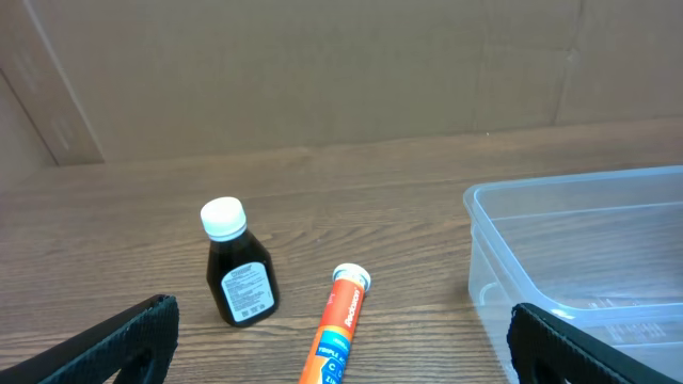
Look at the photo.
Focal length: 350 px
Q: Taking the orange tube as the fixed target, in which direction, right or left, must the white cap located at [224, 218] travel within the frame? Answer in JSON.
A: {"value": "right"}
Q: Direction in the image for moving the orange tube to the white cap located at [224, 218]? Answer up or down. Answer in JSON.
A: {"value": "up"}
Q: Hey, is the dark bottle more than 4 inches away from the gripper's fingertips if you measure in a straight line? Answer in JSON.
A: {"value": true}
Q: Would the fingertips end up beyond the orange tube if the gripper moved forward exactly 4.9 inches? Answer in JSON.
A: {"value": true}
